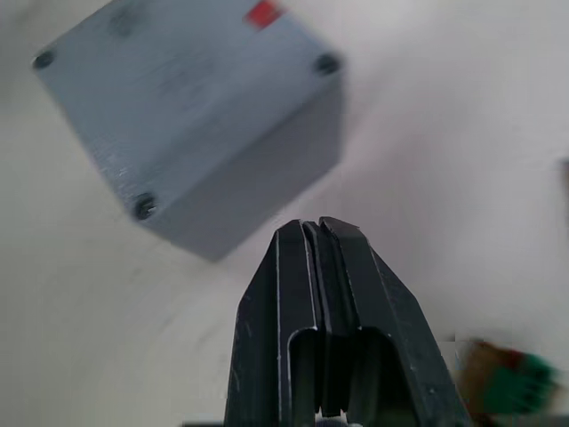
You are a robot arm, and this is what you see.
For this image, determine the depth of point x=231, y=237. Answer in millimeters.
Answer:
139
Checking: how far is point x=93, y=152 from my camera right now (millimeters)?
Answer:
106
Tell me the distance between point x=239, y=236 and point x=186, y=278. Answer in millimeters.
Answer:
30
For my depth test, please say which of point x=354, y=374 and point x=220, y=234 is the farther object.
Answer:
point x=220, y=234
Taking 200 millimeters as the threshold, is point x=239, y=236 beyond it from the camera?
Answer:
no
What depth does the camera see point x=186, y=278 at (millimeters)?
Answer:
148
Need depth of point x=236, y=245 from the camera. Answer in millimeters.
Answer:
148
